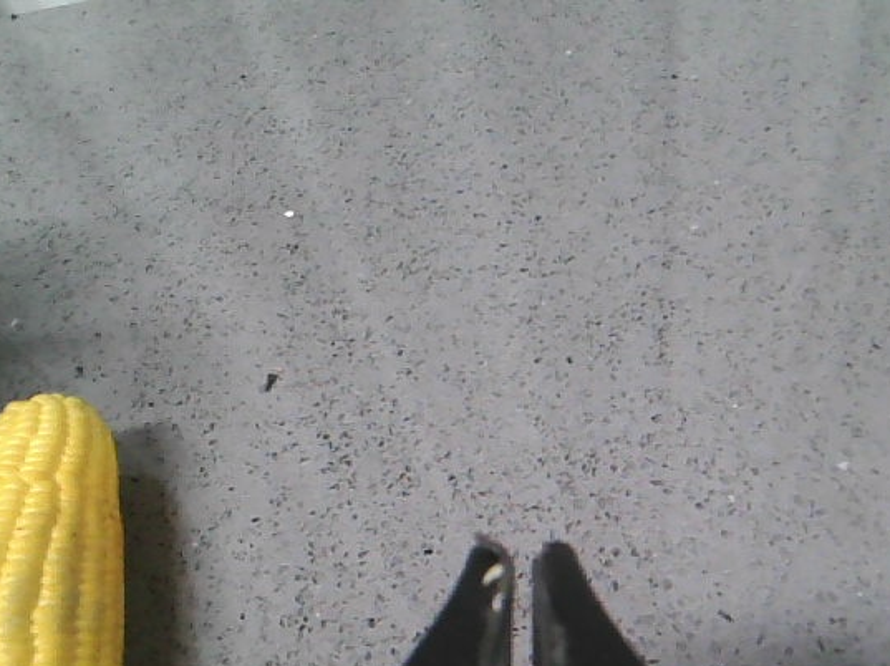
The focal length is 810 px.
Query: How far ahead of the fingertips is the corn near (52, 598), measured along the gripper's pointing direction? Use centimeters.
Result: 7.6 centimeters.
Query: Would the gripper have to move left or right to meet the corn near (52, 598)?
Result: Left.
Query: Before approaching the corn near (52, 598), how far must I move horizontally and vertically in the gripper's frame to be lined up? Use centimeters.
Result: Left by 11.7 centimeters, down by 5.2 centimeters.
